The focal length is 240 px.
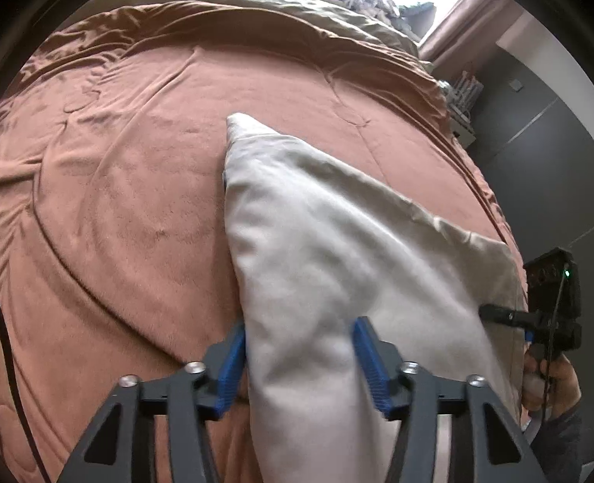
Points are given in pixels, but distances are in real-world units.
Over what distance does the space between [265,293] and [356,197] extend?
104 millimetres

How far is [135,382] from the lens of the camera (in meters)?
0.059

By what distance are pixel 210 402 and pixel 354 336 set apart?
7.7 centimetres

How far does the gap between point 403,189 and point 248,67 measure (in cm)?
30.1

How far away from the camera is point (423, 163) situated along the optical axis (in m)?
0.333

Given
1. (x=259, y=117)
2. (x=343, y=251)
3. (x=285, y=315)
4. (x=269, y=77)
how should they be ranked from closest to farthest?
(x=285, y=315) → (x=343, y=251) → (x=259, y=117) → (x=269, y=77)

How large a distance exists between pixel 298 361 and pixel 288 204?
0.084 m

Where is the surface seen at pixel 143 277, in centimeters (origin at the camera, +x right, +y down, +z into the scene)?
(-9.6, 2.1, 12.4)

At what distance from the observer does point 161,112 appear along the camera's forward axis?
0.197m

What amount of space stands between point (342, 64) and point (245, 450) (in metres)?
0.586

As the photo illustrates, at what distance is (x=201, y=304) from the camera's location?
0.131 meters

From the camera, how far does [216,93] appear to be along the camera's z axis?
0.243 meters

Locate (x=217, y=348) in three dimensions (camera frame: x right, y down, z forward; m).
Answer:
(-0.034, 0.044, 0.088)

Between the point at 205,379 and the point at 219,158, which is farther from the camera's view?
the point at 219,158

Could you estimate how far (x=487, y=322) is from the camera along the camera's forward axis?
17.8 centimetres

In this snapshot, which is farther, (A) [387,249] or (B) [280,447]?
(A) [387,249]

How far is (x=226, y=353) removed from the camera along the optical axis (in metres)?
0.086

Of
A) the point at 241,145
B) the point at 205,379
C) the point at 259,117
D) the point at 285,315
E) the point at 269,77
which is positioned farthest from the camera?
the point at 269,77

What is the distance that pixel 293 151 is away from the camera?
0.165 meters

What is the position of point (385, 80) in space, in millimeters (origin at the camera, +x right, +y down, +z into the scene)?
(194, -363, 413)

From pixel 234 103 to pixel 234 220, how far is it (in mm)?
188

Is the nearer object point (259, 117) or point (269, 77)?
point (259, 117)

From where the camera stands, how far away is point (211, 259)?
5.80 inches
